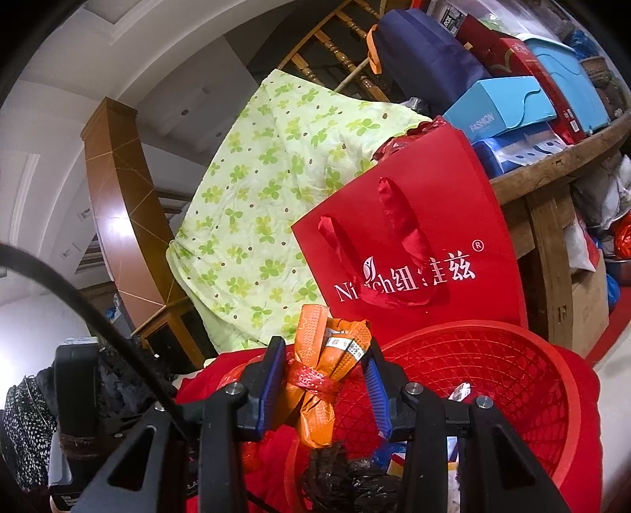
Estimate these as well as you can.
distance from the spot at pixel (232, 188) to the spot at pixel (126, 279), in millimeters? Format: JSON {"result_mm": 856}
As seen in the photo, which lies farther from the camera: the spot at pixel (230, 101) or the spot at pixel (239, 125)? Format: JSON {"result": "spot at pixel (230, 101)"}
What's the camera's distance to the spot at pixel (286, 442), in millimeters? Format: JSON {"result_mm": 368}
How far is the spot at pixel (396, 347) from me, looking through this camera, in millimeters? Format: JSON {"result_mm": 251}
At what distance from the camera does the spot at pixel (204, 118) appear, in millimeters? Format: JSON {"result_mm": 2365}
Need depth of the spot at pixel (126, 279) from the camera. Measure in millimeters. Format: JSON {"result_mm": 1114}
please estimate depth for the spot at pixel (232, 188)
Measure in millimeters. Format: JSON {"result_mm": 1171}
